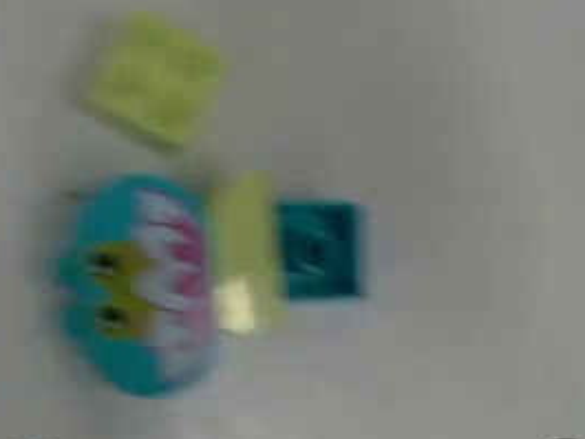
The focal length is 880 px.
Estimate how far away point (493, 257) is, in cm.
32.3
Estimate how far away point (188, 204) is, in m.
0.253
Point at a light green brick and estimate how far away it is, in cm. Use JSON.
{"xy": [153, 80], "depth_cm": 25.9}
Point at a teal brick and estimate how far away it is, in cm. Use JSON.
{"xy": [321, 250], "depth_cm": 28.1}
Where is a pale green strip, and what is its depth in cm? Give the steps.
Location: (241, 254)
Endpoints: (236, 178), (253, 332)
Size in the image = sqrt((253 - 236)^2 + (332 - 178)^2) = 155 px
Real size ≈ 4.6 cm
Depth = focal length * real size / size in the image = 880 * 4.6 / 155 = 26.1 cm
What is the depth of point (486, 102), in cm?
32.0
